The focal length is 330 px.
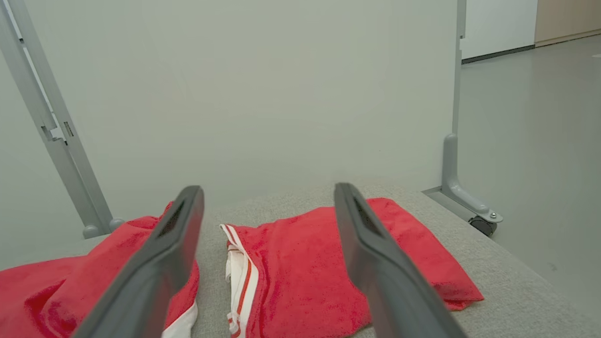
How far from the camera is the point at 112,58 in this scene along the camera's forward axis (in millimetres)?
663

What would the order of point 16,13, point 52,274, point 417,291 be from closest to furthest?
1. point 417,291
2. point 52,274
3. point 16,13

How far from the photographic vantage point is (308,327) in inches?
10.38

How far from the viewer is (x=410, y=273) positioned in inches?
3.24

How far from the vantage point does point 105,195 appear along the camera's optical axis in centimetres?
76.0

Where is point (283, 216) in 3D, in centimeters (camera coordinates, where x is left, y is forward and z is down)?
(2.5, 45.8, 6.6)

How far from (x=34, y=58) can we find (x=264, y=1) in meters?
0.51

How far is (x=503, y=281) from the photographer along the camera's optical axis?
0.32 meters

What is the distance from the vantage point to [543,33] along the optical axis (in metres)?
3.53

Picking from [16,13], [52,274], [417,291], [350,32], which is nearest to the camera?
[417,291]

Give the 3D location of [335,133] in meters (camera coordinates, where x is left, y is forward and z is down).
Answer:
(-0.091, 0.892, -0.093)

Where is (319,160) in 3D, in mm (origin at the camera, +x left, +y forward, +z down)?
(-48, 904, -23)

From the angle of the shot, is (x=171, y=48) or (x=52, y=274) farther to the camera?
(x=171, y=48)

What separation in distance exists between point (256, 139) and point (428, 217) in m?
0.50

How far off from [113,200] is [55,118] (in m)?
0.24

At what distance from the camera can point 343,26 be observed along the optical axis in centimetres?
80.1

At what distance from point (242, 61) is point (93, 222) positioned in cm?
55.2

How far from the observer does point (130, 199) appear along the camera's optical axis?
782 millimetres

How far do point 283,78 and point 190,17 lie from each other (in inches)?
9.91

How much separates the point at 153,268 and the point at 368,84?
860 millimetres

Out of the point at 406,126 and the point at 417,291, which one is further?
the point at 406,126

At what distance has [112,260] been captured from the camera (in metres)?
0.29
